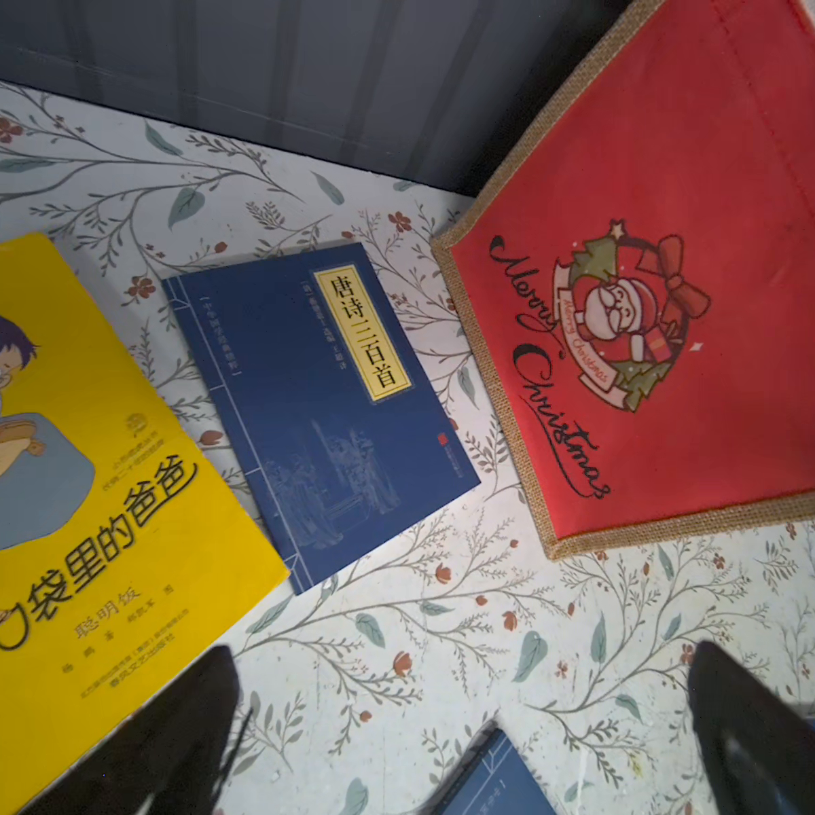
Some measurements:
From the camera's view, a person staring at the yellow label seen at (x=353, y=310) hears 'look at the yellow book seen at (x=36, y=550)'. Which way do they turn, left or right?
left
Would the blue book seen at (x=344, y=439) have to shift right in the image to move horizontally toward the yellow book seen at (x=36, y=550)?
no
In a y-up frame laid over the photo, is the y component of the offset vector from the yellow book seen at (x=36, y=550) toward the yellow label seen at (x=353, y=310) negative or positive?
positive
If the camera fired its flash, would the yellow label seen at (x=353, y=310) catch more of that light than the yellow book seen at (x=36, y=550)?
no
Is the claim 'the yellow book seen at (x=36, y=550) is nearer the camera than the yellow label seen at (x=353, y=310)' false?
no
